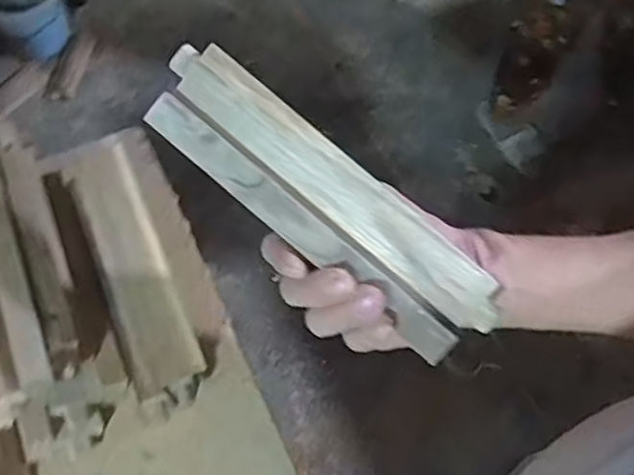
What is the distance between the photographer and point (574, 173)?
5.248 feet

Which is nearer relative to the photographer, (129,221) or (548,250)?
(548,250)

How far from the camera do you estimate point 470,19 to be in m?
1.792

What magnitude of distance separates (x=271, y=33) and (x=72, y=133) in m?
0.691

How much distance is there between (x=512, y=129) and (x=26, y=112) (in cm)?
124.3

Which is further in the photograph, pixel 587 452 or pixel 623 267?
pixel 623 267

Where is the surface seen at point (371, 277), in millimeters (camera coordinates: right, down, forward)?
(30, 22, 370)

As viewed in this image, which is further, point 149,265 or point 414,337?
point 149,265

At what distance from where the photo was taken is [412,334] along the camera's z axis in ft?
1.211

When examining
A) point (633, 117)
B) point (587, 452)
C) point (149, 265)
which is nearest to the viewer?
point (587, 452)

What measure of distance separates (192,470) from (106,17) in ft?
5.049

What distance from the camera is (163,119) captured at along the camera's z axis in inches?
14.67

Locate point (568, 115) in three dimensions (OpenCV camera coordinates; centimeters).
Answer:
(63.3, -30.8, 167.8)

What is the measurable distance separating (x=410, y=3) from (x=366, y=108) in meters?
0.345

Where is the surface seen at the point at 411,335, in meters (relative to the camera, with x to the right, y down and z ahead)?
(0.053, 0.055, 0.370)

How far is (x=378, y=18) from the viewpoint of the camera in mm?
1865

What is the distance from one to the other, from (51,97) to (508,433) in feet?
4.414

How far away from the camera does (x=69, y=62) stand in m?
1.719

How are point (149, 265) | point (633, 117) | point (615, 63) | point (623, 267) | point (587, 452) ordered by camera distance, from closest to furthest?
point (587, 452) < point (623, 267) < point (149, 265) < point (615, 63) < point (633, 117)

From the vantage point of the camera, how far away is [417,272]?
381mm

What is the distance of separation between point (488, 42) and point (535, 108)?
0.254m

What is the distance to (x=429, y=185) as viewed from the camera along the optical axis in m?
1.615

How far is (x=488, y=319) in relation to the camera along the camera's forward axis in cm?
38.6
